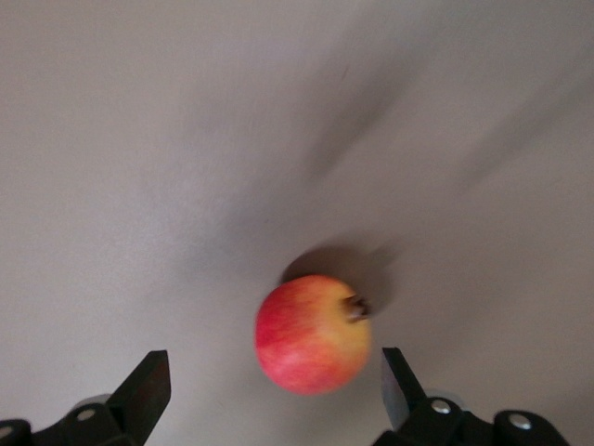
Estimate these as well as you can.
Q1. Please check if the fingers are aligned to the apple located at (312, 332) within 40mm. (yes/no)
A1. Yes.

Q2. Could you estimate how far the apple located at (312, 332) is from the camera? No need to be exact.
A2. 218mm.

